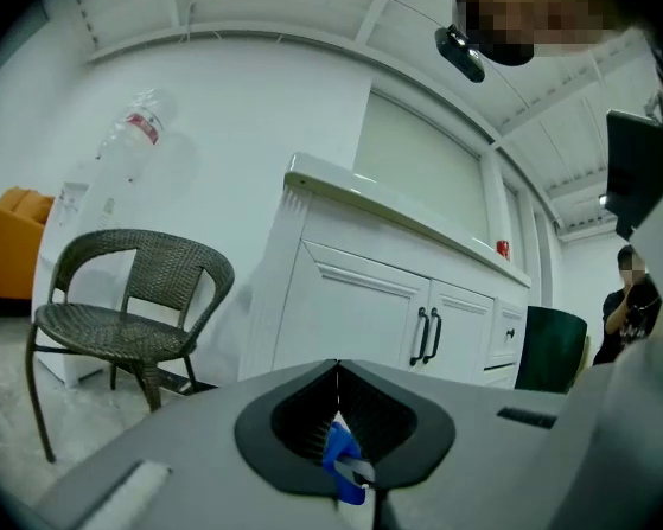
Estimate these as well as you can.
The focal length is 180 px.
- 3D distance between the spot at (x=333, y=356) and the spot at (x=312, y=183): 30.2 centimetres
- the spot at (x=396, y=173) or the spot at (x=312, y=183) nearer camera: The spot at (x=312, y=183)
- the spot at (x=278, y=146)/the spot at (x=333, y=356) closer to camera: The spot at (x=333, y=356)
